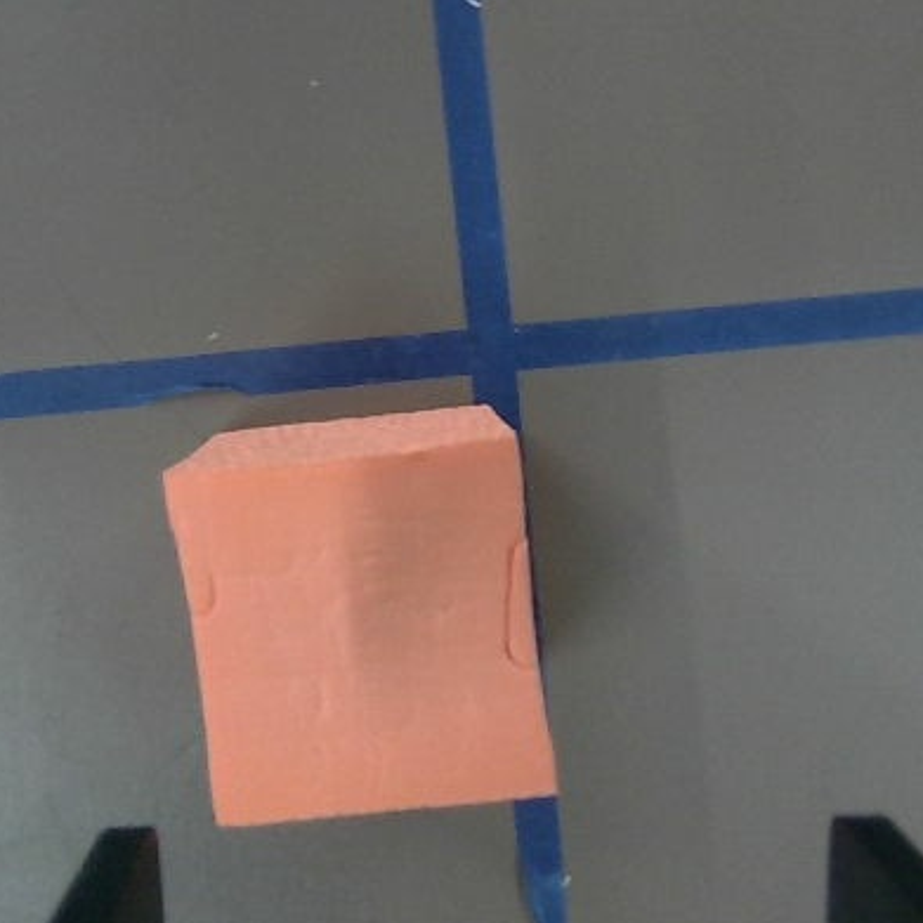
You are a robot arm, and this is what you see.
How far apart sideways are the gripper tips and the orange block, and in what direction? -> 0.8 inches left
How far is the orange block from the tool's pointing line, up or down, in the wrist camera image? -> 1.6 inches up
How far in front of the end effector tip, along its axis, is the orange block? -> 0.9 inches
